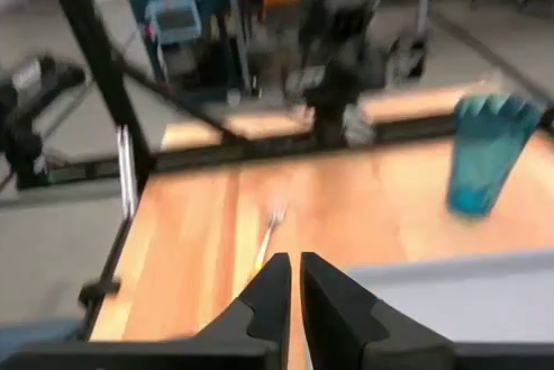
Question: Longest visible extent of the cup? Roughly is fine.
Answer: ~161 mm

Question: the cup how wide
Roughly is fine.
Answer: ~79 mm

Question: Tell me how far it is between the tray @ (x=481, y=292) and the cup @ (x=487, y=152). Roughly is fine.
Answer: ~170 mm

